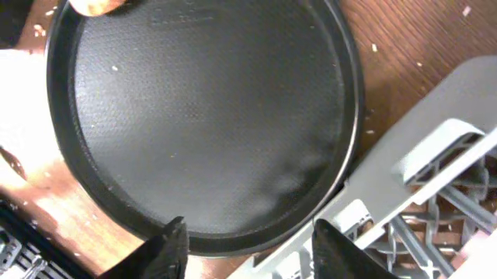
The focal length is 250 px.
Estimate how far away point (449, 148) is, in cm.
19.0
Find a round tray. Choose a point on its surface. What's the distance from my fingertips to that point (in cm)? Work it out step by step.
Where the fingertips would meet: at (245, 231), depth ≈ 9.5 cm
Round tray: at (210, 116), depth ≈ 28.6 cm
Forward = object depth − fingertip depth = 28.6 − 9.5 = 19.1 cm
Right of the fingertips ≈ -4.1 cm
Down from the fingertips ≈ -6.0 cm
Distance = √(forward² + right² + down²) = √(19.1² + (-4.1)² + (-6.0)²) = 20.4 cm
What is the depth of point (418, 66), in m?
0.239
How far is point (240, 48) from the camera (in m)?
0.263
